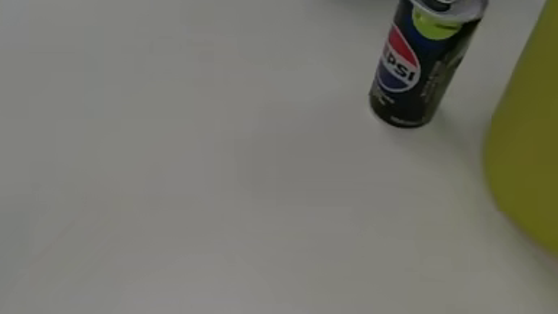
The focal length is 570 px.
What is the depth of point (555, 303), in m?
0.355
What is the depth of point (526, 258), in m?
0.370
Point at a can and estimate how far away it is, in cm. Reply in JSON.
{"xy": [435, 16], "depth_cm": 33.2}
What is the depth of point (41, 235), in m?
0.332
